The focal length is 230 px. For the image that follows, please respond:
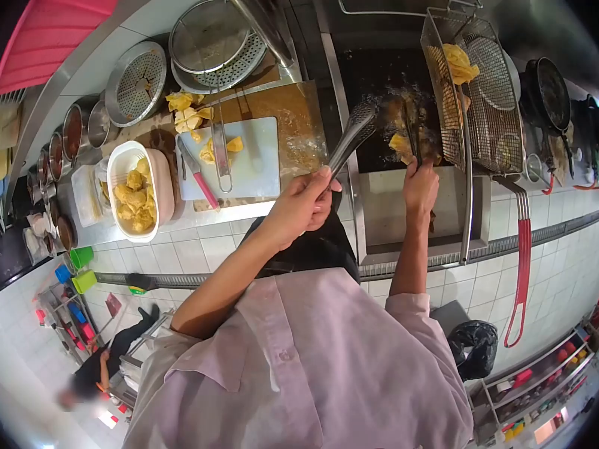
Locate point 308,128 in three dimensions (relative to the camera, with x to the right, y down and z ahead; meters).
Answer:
(0.021, -0.219, 0.491)

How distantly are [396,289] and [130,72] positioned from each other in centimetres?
92.7

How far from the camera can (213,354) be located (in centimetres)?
22.0

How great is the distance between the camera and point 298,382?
185mm

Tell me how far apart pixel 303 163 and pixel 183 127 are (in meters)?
0.32

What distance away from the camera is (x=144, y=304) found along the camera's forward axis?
187.2 centimetres

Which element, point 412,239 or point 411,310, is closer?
point 411,310

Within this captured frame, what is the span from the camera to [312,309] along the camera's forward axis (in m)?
0.28

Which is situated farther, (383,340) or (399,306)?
(399,306)

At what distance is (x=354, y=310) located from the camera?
12.12 inches

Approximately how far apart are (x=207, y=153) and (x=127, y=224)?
1.166 feet

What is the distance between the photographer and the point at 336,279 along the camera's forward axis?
34.7cm

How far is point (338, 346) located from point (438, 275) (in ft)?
5.07

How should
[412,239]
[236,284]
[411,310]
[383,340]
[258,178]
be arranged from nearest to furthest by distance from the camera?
[383,340] → [236,284] → [411,310] → [412,239] → [258,178]

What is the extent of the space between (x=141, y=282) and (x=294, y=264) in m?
2.10

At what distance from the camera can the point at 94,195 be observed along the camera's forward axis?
579 mm

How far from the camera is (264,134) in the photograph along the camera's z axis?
50.6 cm

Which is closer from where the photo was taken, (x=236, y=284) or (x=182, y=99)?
(x=236, y=284)

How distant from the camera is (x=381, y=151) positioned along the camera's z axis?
23.35 inches

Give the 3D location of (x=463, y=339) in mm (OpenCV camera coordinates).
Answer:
(1001, 697, 1001)

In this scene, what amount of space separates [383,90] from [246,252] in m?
0.57

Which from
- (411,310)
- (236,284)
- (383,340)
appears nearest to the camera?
(383,340)

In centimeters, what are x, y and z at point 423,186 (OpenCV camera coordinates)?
(26.1, -7.9, 42.8)
